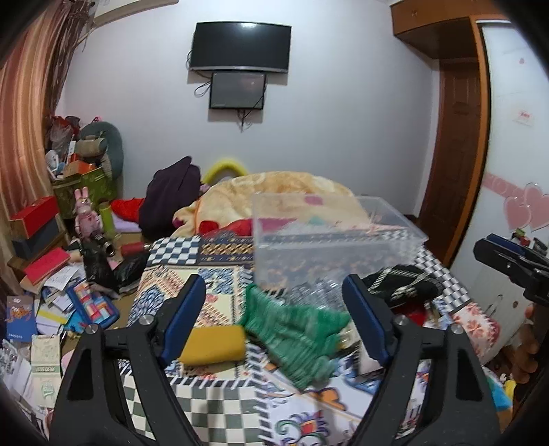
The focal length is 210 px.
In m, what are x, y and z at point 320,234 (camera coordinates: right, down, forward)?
(0.088, 0.025, 0.395)

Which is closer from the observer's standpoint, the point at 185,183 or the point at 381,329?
the point at 381,329

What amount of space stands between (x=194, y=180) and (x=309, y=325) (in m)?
0.887

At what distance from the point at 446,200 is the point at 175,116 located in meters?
2.605

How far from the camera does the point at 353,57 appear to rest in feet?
4.289

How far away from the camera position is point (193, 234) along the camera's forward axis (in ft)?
2.075

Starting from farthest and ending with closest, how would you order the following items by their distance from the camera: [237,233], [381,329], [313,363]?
[237,233] → [313,363] → [381,329]

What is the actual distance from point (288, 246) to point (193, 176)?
825 mm

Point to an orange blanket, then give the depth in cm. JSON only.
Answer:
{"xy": [266, 183], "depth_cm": 89.3}

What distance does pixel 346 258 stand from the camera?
25.1 cm

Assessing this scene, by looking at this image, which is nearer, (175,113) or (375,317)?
(375,317)

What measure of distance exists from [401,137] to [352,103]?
65.3 centimetres

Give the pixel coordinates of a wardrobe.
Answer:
(507, 171)

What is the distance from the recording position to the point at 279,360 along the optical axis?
162mm

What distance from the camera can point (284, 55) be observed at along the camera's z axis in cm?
120.0

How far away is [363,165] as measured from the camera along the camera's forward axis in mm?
1779

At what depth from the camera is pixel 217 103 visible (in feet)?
4.219

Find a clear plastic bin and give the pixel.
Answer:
(329, 243)

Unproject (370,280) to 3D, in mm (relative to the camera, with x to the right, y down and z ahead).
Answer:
(117, 73, 233)

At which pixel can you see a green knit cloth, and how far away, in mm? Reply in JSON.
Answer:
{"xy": [294, 329], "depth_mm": 168}

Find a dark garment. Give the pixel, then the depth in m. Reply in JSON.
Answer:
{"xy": [171, 202], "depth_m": 0.771}

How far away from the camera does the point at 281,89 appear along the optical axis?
1.379m
